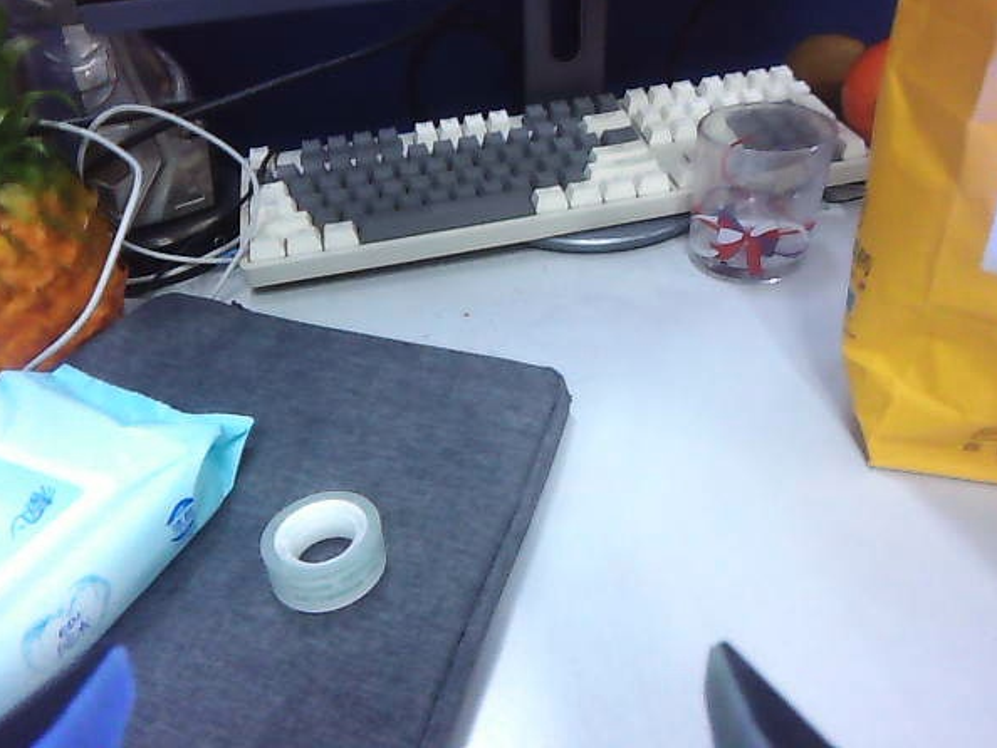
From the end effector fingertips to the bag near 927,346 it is 29.8 cm.
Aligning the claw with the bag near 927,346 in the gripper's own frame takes 19.0 cm right and 7.5 cm down.
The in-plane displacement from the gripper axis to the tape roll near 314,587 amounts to 5.6 cm left and 13.6 cm down.
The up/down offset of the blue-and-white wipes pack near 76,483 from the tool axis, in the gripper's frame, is 10.8 cm down.
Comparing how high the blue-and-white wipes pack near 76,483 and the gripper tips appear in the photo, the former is higher.
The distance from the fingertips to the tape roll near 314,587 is 20.3 cm.
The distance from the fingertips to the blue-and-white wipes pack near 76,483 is 24.8 cm.
